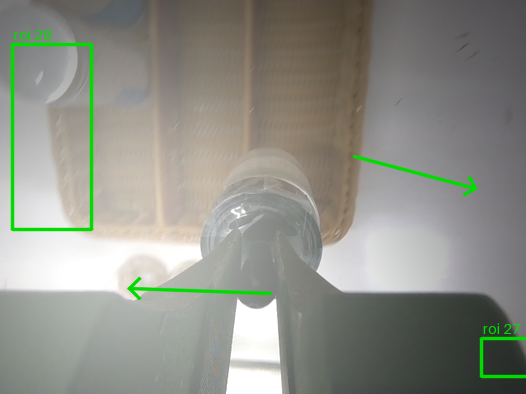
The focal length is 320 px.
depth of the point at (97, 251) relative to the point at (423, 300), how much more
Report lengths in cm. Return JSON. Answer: {"value_cm": 36.5}
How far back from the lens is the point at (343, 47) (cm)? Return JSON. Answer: {"value_cm": 30.6}
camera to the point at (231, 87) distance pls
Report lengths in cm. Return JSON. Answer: {"value_cm": 33.8}
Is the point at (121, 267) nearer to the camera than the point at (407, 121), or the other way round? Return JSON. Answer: {"value": "point at (407, 121)"}
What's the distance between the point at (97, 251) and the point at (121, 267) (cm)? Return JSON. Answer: {"value_cm": 3.6}
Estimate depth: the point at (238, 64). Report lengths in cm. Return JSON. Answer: {"value_cm": 33.2}
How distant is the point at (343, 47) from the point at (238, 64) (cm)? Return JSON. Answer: {"value_cm": 10.6}
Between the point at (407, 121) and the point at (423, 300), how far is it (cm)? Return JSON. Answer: {"value_cm": 35.0}
